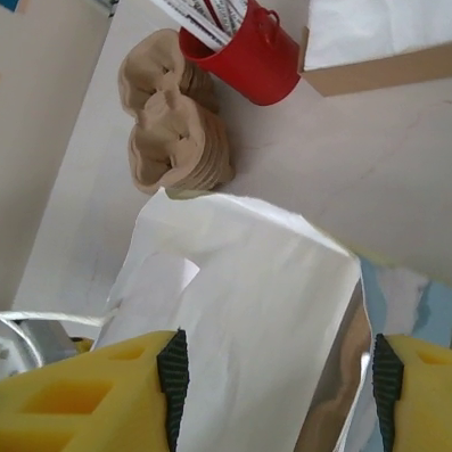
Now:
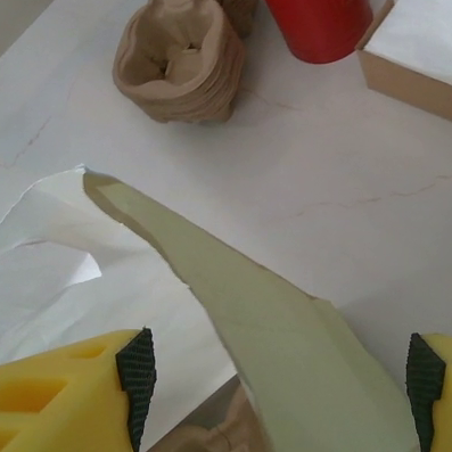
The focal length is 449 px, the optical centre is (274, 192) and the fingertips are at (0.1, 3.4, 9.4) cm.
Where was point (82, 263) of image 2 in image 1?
[185, 268]
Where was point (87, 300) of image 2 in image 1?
[198, 301]
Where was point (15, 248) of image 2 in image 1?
[143, 263]
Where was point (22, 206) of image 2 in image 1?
[138, 231]
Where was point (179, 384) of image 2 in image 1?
[295, 363]
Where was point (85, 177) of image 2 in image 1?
[168, 196]
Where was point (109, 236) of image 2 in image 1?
[195, 242]
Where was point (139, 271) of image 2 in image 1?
[223, 269]
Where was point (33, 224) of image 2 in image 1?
[148, 244]
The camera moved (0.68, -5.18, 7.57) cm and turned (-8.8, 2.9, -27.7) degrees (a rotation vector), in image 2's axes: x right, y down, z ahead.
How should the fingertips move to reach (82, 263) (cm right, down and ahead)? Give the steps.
Match in image 1: (185, 268)
Lens distortion: small
Corrected for the turn = (185, 268) rotated by (8.8, -2.9, 27.7) degrees = (154, 146)
Disparity in y = 146 - 263 = -117 px
Pixels from centre = 146 - 192 = -46 px
Depth = (focal length * move down - pixels from centre * move ahead) / disparity = (449 * (-5.18) - (-46) * 7.57) / (-117) = (-2325.82 - (-348.22)) / (-117) = -1977.6 / (-117) = 16.9 cm
Right of the camera = (x - centre x) * depth / focal length = (82 - 274) * 16.9 / 449 = -7.2 cm
Down from the camera = (y - centre y) * depth / focal length = (263 - 192) * 16.9 / 449 = 2.7 cm
From the fingertips = (right, down, depth) - fingertips = (-7.2, 2.7, 16.9) - (0.1, 3.4, 9.4) = (-7.3, -0.7, 7.5) cm
Would closing now pinch that exact spot? no
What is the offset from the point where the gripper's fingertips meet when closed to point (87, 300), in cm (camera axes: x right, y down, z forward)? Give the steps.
Match in image 1: (198, 301)
Lens distortion: small
Corrected for the turn = (198, 301) rotated by (8.8, -2.9, 27.7) degrees = (151, 181)
Disparity in y = 181 - 300 = -119 px
Pixels from centre = 181 - 192 = -11 px
Depth = (focal length * move down - pixels from centre * move ahead) / disparity = (449 * (-5.18) - (-11) * 7.57) / (-119) = (-2325.82 - (-83.27)) / (-119) = -2242.55 / (-119) = 18.8 cm
Right of the camera = (x - centre x) * depth / focal length = (87 - 274) * 18.8 / 449 = -7.8 cm
Down from the camera = (y - centre y) * depth / focal length = (300 - 192) * 18.8 / 449 = 4.5 cm
From the fingertips = (right, down, depth) - fingertips = (-7.8, 4.5, 18.8) - (0.1, 3.4, 9.4) = (-7.9, 1.1, 9.4) cm
Would closing now pinch that exact spot? no
